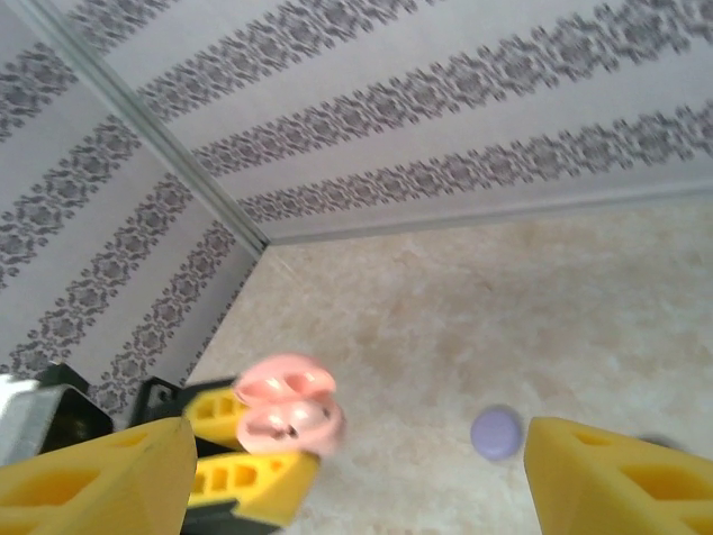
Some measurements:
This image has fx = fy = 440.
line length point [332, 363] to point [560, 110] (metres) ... 0.441
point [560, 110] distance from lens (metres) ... 0.520
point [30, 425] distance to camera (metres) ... 0.166
